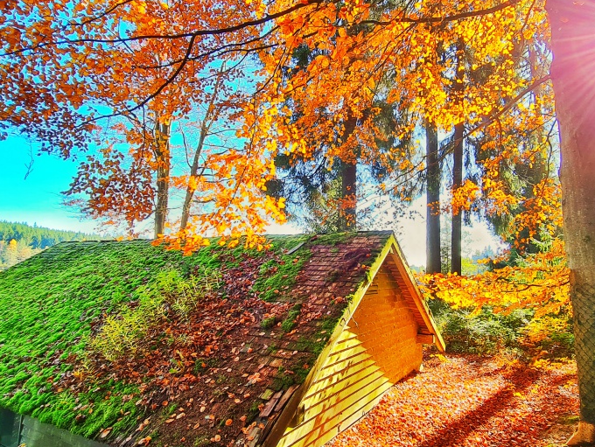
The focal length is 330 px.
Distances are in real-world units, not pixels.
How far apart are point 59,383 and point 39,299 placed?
435cm

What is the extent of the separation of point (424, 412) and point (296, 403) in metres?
4.04

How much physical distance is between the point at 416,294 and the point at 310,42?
20.5ft

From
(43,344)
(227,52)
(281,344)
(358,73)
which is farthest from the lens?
(43,344)

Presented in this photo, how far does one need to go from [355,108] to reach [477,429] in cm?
626

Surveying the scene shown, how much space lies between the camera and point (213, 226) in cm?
473

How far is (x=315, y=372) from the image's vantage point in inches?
176

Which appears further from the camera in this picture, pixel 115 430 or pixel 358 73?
pixel 358 73

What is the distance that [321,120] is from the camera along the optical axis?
762 centimetres

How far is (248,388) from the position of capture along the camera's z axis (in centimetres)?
453

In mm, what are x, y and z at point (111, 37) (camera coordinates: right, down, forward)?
(-2159, -2212, 3908)

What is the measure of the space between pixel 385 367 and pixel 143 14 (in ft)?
26.3

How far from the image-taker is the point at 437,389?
796cm

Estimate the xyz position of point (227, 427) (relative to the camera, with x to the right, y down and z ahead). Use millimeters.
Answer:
(-809, 2458, 4151)

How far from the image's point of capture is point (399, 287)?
8.15 meters

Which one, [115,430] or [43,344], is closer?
[115,430]

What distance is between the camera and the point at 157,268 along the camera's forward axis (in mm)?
8510

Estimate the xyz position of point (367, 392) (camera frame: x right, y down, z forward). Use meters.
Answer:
(1.54, 3.53, 6.97)

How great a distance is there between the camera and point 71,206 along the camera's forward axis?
15.0 m

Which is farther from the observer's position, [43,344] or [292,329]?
[43,344]

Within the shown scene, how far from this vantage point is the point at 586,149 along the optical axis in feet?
12.9

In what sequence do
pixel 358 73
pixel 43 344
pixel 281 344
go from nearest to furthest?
pixel 281 344
pixel 358 73
pixel 43 344

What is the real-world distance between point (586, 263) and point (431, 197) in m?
9.35
